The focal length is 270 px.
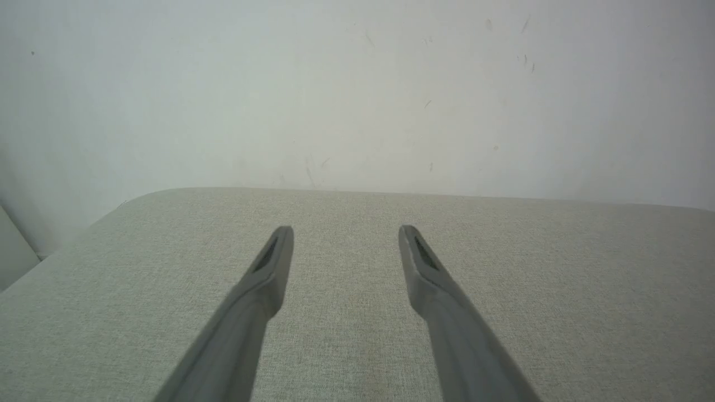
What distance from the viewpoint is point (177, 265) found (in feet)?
0.92

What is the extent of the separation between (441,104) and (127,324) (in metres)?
0.55

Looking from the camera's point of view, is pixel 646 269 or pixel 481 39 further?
pixel 481 39

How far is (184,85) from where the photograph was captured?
523mm

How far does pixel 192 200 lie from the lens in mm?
425

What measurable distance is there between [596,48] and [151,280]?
744 millimetres

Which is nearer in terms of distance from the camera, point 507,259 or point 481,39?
point 507,259

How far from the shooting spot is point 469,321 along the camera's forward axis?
6.1 cm

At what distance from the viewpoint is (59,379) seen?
180 mm

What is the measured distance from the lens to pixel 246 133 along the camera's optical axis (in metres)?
0.57

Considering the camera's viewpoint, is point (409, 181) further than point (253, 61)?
Yes

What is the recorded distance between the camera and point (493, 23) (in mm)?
453

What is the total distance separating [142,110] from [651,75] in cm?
99.7

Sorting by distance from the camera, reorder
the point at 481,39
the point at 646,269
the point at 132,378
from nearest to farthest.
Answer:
the point at 132,378
the point at 646,269
the point at 481,39

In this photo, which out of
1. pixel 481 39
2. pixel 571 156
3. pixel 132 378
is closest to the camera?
pixel 132 378

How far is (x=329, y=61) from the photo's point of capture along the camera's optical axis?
1.618 feet

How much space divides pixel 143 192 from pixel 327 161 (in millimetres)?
464

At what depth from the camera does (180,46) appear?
0.48 m

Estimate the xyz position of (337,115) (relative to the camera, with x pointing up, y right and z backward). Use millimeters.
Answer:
(156, -35, -545)

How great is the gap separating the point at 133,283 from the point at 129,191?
0.53m

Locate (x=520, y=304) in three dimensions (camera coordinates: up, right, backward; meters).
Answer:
(-0.094, 0.141, -0.230)

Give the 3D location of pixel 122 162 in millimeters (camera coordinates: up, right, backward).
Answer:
(72, -532, -617)
